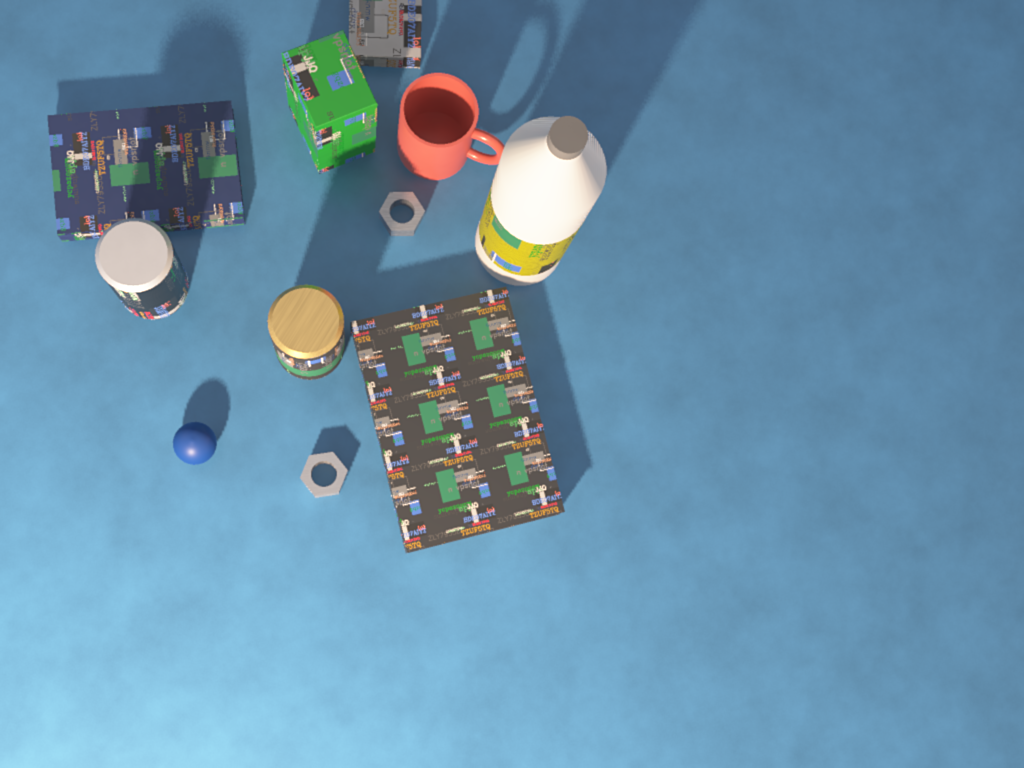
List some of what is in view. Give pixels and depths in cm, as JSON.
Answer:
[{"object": "mug", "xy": [441, 121], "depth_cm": 133.2}, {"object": "ball", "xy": [194, 443], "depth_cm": 121.8}]

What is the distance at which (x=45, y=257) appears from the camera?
49.96 inches

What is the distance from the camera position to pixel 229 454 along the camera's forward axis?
49.57 inches

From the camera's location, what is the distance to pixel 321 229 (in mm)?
1304

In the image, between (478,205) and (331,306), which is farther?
(478,205)

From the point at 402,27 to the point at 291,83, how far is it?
0.159 meters

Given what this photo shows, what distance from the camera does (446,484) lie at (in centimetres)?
124.3

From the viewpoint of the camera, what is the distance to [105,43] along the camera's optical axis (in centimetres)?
130.9

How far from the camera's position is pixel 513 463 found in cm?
125.4

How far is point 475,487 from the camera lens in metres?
1.246

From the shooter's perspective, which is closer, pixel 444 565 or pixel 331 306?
pixel 331 306

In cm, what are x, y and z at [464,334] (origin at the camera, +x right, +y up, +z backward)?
(-4.5, 4.7, -126.8)

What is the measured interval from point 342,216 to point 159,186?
0.575 feet

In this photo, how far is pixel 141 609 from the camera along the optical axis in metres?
1.227

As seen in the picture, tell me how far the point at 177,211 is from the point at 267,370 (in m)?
0.173

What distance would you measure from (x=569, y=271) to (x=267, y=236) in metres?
0.298

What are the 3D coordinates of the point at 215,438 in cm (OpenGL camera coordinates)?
(-27.5, -5.0, -123.6)

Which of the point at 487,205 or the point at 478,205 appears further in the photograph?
the point at 478,205
